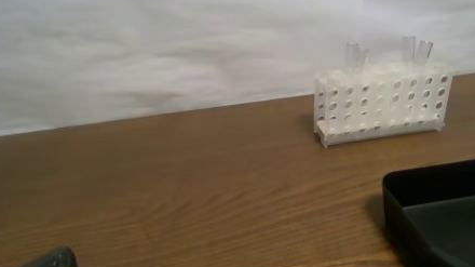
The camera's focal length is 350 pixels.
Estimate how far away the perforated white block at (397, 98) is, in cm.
48.8
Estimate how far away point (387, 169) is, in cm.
43.8
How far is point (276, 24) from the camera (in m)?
0.58
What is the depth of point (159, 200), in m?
0.42
